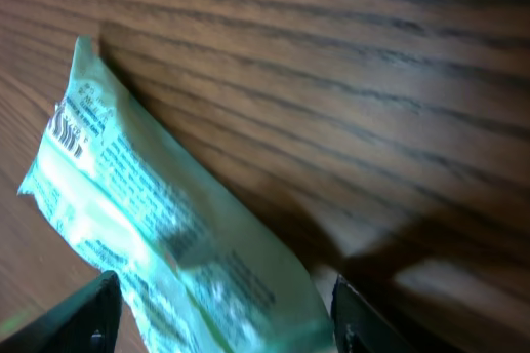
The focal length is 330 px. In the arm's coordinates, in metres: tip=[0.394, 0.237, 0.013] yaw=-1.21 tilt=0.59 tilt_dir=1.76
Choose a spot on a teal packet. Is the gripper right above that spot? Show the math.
Teal packet: at (221, 297)
Spot straight below the gripper: (223, 289)
Error right in the picture ~ 0.001 m
Error up in the picture ~ 0.001 m
Picture right, in the arm's axes = (cos(yaw), sin(yaw)) = (cos(-1.21), sin(-1.21)) = (0.353, -0.936)
Picture up, in the arm's axes = (-sin(yaw), cos(yaw)) = (0.936, 0.353)
Move = error right * picture right + error up * picture up = 0.001 * (0.353, -0.936) + 0.001 * (0.936, 0.353) = (0.001, -0.001) m
Goal = tip + move = (0.394, 0.237) + (0.001, -0.001) = (0.395, 0.236) m
Distance to move = sqrt(0.001**2 + (-0.001)**2) = 0.001 m
Lined up (within 0.02 m)? 0.001 < 0.02, so yes
